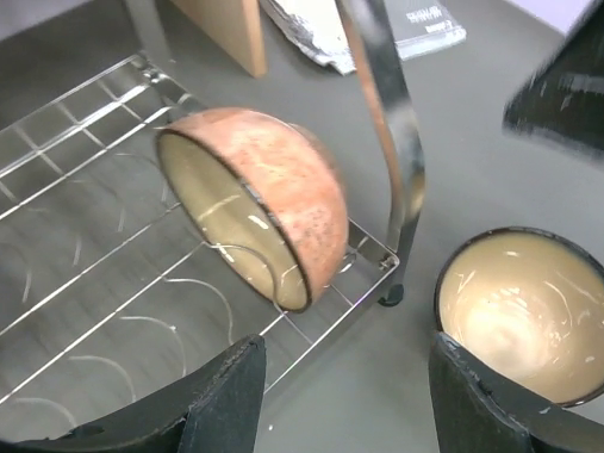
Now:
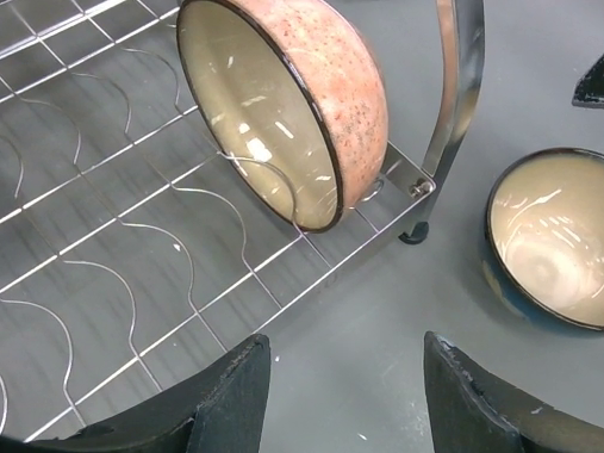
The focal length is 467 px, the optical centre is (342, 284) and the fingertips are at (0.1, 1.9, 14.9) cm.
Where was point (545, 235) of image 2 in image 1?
[498, 308]
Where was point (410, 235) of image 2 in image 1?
[387, 299]
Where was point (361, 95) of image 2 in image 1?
[316, 202]
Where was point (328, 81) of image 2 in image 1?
[284, 197]
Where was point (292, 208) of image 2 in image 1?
[273, 288]
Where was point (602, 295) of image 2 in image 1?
[559, 363]
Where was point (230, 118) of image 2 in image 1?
[212, 215]
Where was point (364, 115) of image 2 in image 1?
[320, 218]
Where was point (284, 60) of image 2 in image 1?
[244, 185]
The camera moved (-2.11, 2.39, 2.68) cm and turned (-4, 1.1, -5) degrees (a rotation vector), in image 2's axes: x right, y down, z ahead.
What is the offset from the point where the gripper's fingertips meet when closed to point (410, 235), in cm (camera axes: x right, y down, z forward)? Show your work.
Same point in image 1: (387, 299)
Lens distortion: small
Corrected for the turn = (387, 299) rotated by (4, -1.1, 5) degrees = (378, 270)
Disparity in y = 270 - 235 = 35 px
Pixels from centre = 270 - 284 = -14 px
Depth = (focal length × move down - pixels from centre × move ahead) / disparity = (467 × 2.39 - (-14) × 2.68) / 35 = (1116.13 - (-37.52)) / 35 = 1153.65 / 35 = 33.0 cm
Right of the camera = (x - centre x) × depth / focal length = (410 - 342) × 33.0 / 467 = 4.8 cm
Down from the camera = (y - centre y) × depth / focal length = (235 - 284) × 33.0 / 467 = -3.5 cm
Offset = (right, down, depth) - fingertips = (4.8, -3.5, 33.0) - (0.1, 1.9, 14.9) = (4.7, -5.4, 18.1) cm
Between the fingers? no
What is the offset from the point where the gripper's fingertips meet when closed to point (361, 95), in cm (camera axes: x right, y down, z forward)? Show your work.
Same point in image 1: (316, 202)
Lens distortion: small
Corrected for the turn = (316, 202) rotated by (4, -1.1, 5) degrees = (315, 165)
Disparity in y = 165 - 95 = 70 px
Pixels from centre = 165 - 284 = -119 px
Depth = (focal length × move down - pixels from centre × move ahead) / disparity = (467 × 2.39 - (-119) × 2.68) / 70 = (1116.13 - (-318.92)) / 70 = 1435.05 / 70 = 20.5 cm
Right of the camera = (x - centre x) × depth / focal length = (361 - 342) × 20.5 / 467 = 0.8 cm
Down from the camera = (y - centre y) × depth / focal length = (95 - 284) × 20.5 / 467 = -8.3 cm
Offset = (right, down, depth) - fingertips = (0.8, -8.3, 20.5) - (0.1, 1.9, 14.9) = (0.7, -10.2, 5.6) cm
Between the fingers? no
